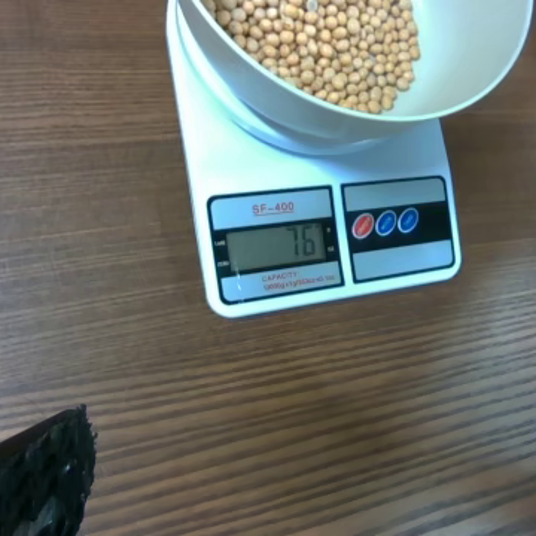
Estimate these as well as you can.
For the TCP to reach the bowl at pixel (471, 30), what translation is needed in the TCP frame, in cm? 7.4 right, 7.4 up, 20.7 forward
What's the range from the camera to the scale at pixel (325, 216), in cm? 26.3
